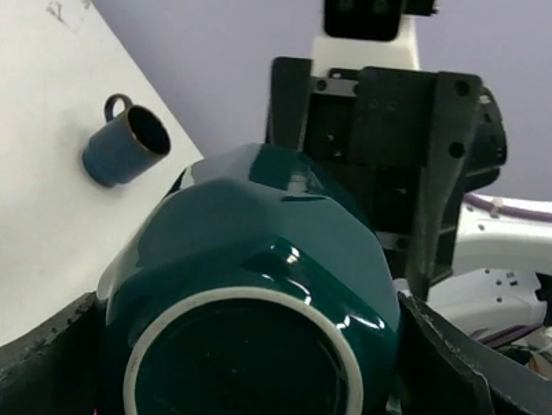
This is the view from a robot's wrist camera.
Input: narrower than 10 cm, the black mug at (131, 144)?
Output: Yes
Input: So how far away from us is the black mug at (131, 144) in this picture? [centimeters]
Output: About 54.1 cm
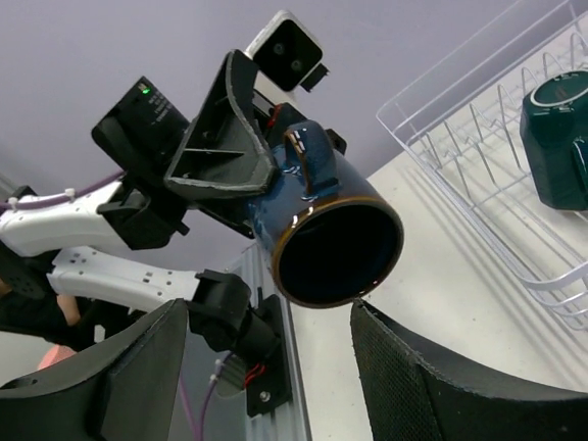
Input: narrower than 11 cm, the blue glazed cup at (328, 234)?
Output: Yes
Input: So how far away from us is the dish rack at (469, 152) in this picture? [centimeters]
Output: About 56.8 cm
